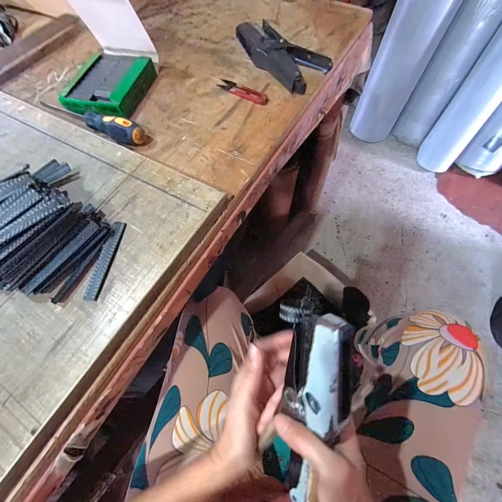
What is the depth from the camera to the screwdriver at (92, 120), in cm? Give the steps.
Edges: (40, 100), (133, 147)
Real size across the view ~ 15.5 cm
Size in the image = sqrt((133 - 40)**2 + (147 - 100)**2) = 104 px
Focal length ~ 250 px
Depth = focal length * real size / size in the image = 250 * 15.5 / 104 = 37.3 cm
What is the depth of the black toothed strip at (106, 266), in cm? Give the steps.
Edges: (121, 222), (88, 301)
Real size across the view ~ 9.2 cm
Size in the image = sqrt((121 - 88)**2 + (301 - 222)**2) = 86 px
Depth = focal length * real size / size in the image = 250 * 9.2 / 86 = 26.7 cm
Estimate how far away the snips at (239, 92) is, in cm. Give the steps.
Edges: (217, 84), (267, 104)
Real size across the view ~ 9.0 cm
Size in the image = sqrt((267 - 217)**2 + (104 - 84)**2) = 54 px
Depth = focal length * real size / size in the image = 250 * 9.0 / 54 = 41.7 cm
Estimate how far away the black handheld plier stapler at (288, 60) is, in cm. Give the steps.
Edges: (240, 23), (326, 73)
Real size across the view ~ 17.5 cm
Size in the image = sqrt((326 - 240)**2 + (73 - 23)**2) = 99 px
Depth = focal length * real size / size in the image = 250 * 17.5 / 99 = 44.2 cm
